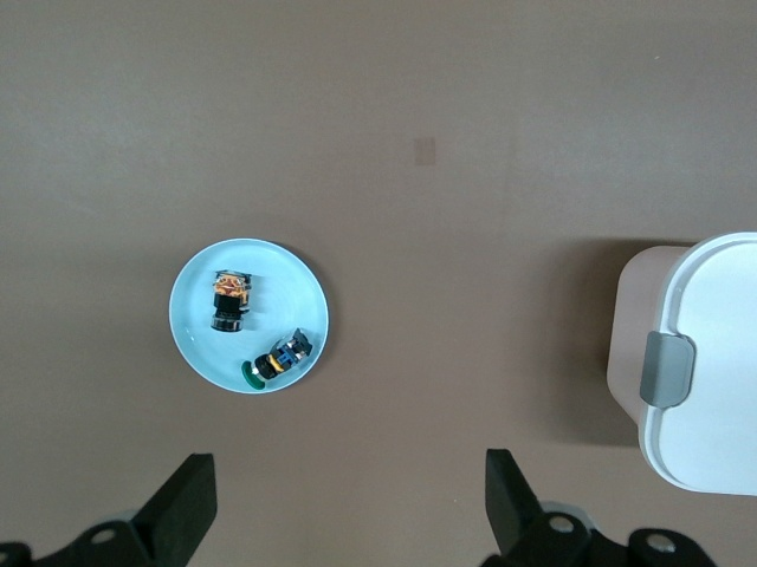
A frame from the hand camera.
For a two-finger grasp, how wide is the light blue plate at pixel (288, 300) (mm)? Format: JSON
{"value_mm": 185}
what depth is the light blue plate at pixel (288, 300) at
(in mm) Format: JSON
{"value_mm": 541}
